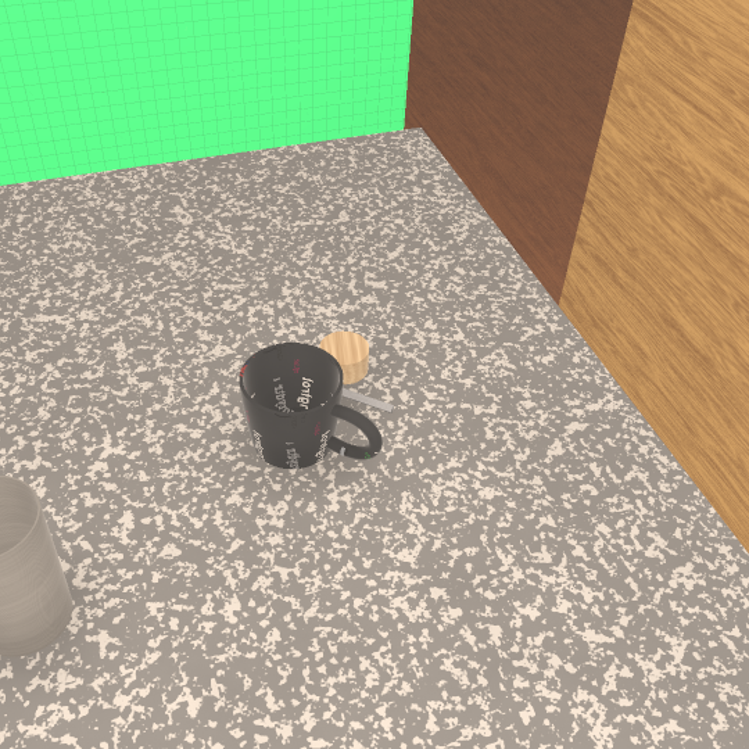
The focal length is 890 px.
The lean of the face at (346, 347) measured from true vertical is 90°.
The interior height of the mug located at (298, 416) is 6.0 centimeters.
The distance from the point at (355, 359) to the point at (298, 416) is 11.5 centimeters.
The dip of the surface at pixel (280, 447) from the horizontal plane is 83°.
